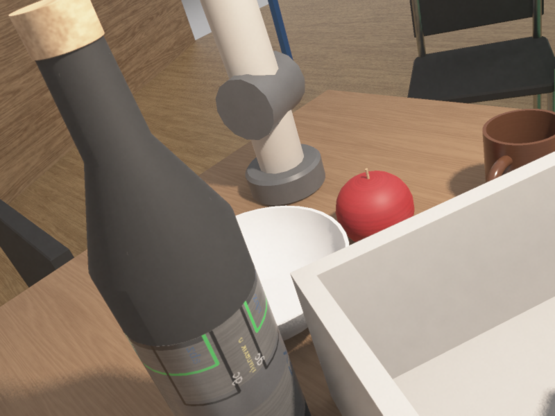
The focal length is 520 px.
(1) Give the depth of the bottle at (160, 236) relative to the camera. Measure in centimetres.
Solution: Depth: 22.5 cm.
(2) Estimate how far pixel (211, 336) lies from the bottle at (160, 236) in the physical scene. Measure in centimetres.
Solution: Best guess: 5.8 cm.
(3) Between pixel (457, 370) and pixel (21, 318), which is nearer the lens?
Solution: Should be pixel (457, 370).
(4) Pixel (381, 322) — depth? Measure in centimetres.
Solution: About 34.3 cm.
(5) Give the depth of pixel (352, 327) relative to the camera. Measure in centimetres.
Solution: 26.6 cm, roughly.
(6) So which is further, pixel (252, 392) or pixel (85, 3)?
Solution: I think pixel (252, 392).
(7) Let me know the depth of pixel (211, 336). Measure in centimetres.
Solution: 24.9 cm from the camera.
